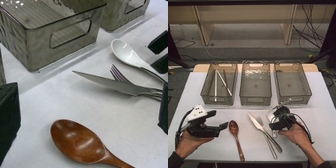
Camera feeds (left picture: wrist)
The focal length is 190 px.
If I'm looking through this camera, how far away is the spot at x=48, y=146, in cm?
I'd say 21.3 centimeters.
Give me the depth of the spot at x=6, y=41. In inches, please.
That's 11.7 inches.
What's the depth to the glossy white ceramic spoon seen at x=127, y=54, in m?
Roughly 0.346 meters.
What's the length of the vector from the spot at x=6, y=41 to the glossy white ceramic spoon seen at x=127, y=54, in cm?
Approximately 21.2 centimeters.
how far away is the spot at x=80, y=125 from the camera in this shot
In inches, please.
8.7 inches from the camera.
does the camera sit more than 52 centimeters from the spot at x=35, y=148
nope
